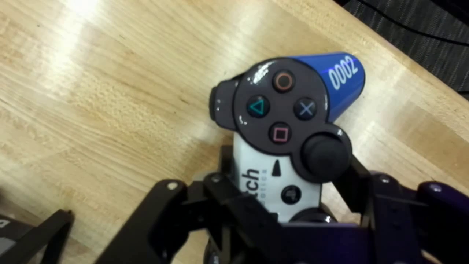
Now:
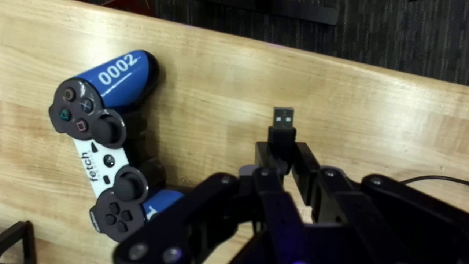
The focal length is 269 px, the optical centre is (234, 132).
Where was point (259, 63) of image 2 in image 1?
[458, 123]
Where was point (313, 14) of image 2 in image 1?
hidden
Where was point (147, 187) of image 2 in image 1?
hidden
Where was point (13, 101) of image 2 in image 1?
[126, 43]
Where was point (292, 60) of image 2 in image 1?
out of view
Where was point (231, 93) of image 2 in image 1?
[414, 143]
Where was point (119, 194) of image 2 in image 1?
hidden
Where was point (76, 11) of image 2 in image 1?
out of view
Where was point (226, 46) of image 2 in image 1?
[431, 89]
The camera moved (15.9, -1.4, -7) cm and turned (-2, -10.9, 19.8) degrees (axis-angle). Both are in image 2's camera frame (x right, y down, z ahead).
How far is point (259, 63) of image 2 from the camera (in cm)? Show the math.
In image 1: (458, 123)
Lens distortion: small
With the camera's turn undone = (458, 123) rotated by (2, 10.9, -19.8) degrees = (540, 9)
Disparity in x = 540 - 259 = 281 px
Pixels from centre = 540 - 234 = 306 px
Depth = (focal length * move right - pixels from centre * move ahead) / disparity = (269 * 15.9 - 306 * (-7)) / 281 = (4277.1 - (-2142)) / 281 = 6419.1 / 281 = 22.8 cm
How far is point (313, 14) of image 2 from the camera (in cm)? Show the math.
In image 1: hidden, so can't triangulate
Depth: about 108.7 cm
